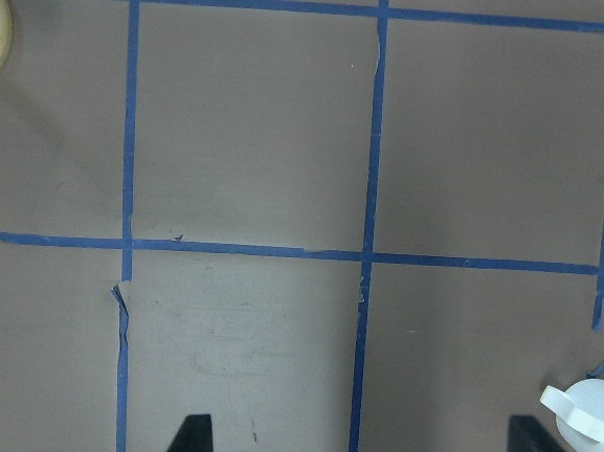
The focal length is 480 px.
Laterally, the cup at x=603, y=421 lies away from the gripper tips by 23.6 cm right.
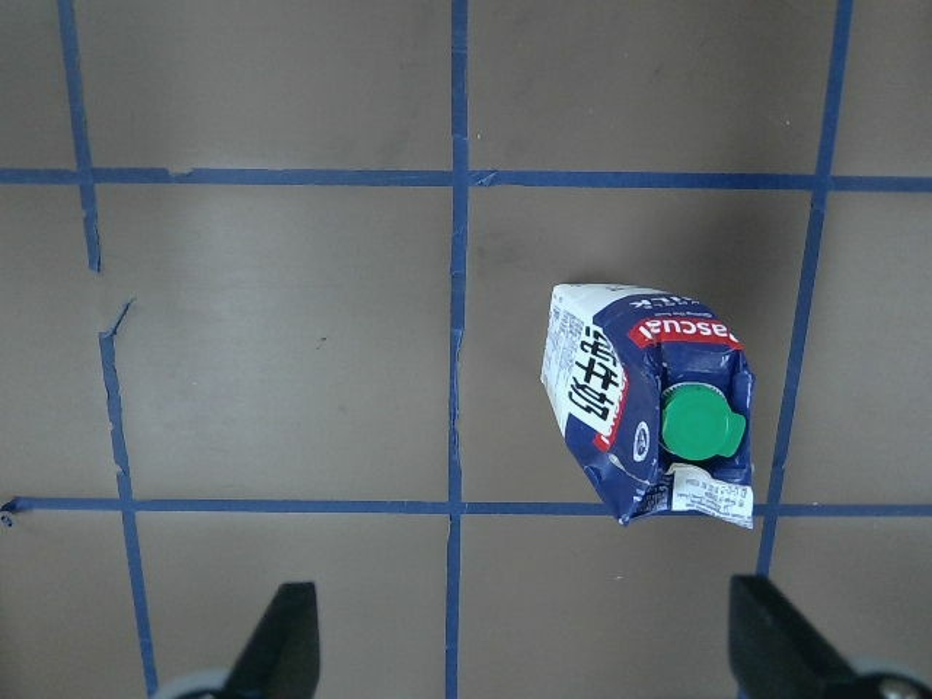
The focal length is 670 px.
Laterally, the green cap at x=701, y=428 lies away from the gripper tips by 8.6 cm right.
